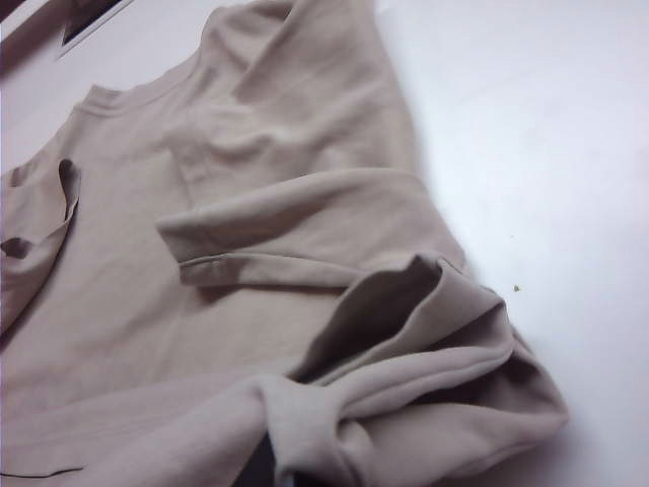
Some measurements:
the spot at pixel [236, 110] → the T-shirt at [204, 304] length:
13.8 cm
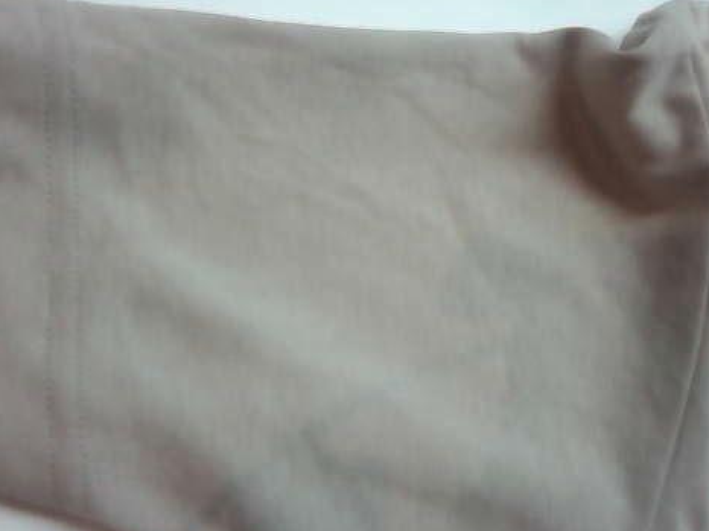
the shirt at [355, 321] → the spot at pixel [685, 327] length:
10.8 cm
